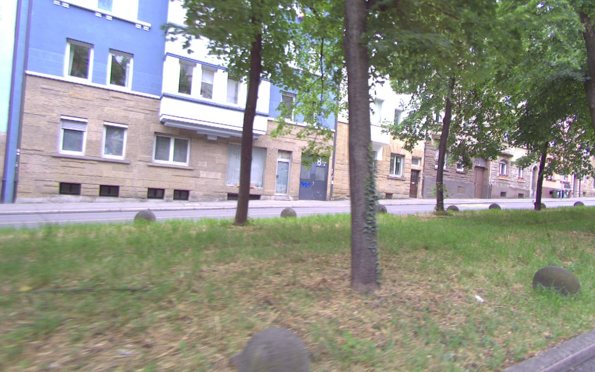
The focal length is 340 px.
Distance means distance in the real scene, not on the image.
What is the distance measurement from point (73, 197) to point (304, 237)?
13.2 meters

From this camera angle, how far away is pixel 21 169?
46.5ft

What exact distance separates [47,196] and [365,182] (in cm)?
1573

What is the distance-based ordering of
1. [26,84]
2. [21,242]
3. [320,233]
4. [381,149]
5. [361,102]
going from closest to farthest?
[361,102]
[21,242]
[320,233]
[26,84]
[381,149]

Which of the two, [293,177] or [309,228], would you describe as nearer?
[309,228]

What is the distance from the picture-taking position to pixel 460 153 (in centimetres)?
1262

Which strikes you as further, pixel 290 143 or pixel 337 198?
pixel 337 198

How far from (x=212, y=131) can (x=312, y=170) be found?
6.85 meters

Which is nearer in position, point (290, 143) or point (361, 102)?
point (361, 102)

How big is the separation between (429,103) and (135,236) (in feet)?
29.1

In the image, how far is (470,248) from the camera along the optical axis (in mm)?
5812

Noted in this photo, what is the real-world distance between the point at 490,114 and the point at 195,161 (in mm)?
13645

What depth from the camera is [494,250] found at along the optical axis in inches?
233

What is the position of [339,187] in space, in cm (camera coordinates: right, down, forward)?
(279, 8, 2228)

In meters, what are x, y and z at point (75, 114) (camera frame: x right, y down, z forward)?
(-9.75, -3.04, 14.99)

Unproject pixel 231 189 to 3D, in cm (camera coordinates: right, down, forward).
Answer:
(-365, 19, 1865)

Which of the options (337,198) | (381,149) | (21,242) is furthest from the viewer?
(381,149)

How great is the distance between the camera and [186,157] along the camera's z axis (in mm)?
17607

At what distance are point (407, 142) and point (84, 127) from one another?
45.7 feet

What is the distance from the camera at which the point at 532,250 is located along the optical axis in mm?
6397

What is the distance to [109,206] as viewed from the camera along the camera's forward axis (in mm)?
13584

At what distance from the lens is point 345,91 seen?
159 inches

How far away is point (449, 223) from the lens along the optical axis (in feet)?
28.7
